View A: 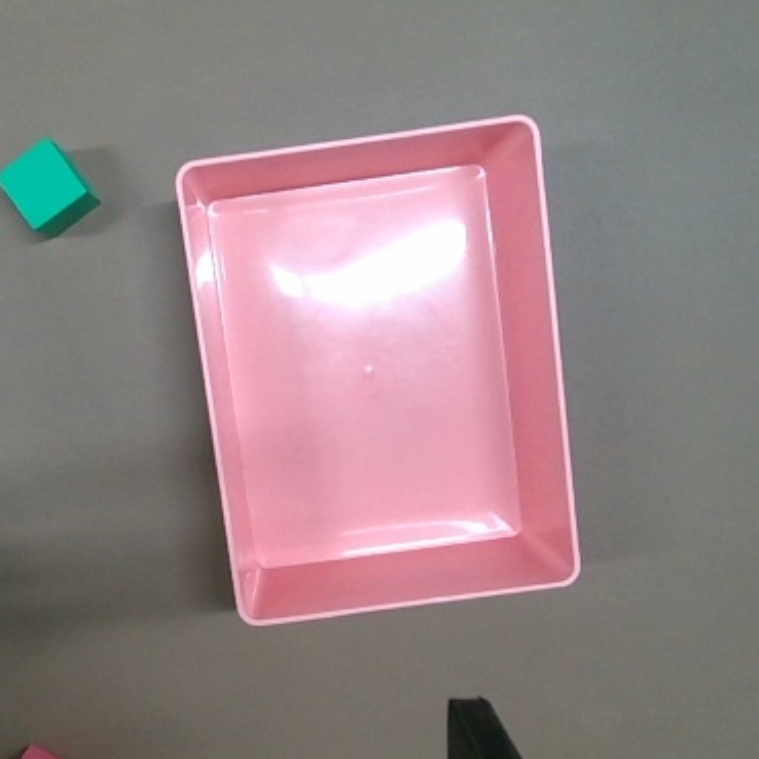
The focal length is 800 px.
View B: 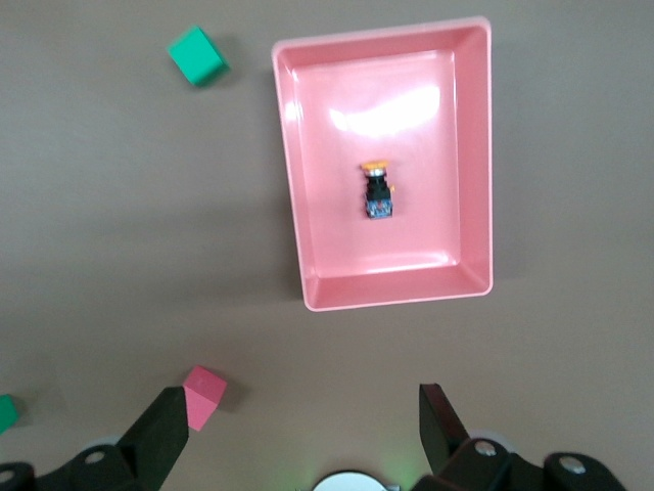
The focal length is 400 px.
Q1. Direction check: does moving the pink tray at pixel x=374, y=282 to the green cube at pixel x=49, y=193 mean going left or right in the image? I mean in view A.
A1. left

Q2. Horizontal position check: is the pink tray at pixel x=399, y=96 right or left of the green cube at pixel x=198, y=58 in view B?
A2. right

